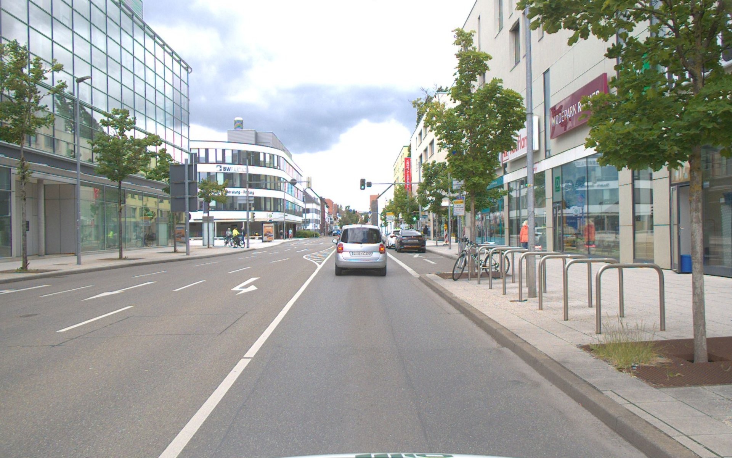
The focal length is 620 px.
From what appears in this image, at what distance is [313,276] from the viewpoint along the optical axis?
1897 centimetres

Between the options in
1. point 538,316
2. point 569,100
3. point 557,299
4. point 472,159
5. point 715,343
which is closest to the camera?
point 715,343

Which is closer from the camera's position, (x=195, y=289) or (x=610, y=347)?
(x=610, y=347)

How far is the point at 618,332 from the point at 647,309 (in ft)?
9.18

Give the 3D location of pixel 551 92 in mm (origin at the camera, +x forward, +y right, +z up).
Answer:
(26576, 7767, 5467)

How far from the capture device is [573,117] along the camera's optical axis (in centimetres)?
2339

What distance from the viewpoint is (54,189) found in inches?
1418

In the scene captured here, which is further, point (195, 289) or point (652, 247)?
point (652, 247)

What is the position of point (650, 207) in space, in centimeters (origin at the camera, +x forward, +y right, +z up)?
(1894, 857, 52)

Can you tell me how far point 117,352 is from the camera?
7667 mm

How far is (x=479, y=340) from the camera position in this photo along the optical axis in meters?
8.52

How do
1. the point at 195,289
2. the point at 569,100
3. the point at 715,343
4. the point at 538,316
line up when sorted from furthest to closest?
the point at 569,100 → the point at 195,289 → the point at 538,316 → the point at 715,343

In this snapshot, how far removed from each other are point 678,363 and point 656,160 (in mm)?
1966

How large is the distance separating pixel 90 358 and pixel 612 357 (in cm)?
602

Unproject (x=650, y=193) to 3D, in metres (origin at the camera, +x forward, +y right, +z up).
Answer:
(18.95, 8.57, 0.92)

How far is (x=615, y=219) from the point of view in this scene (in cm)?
2058

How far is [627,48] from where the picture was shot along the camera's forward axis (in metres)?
6.54

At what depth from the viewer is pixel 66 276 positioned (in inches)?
903

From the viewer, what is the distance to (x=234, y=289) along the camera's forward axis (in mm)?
15659

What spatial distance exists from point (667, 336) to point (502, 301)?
4217 mm

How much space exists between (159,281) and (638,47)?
1635cm

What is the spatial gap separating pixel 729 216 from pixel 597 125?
10.2 metres
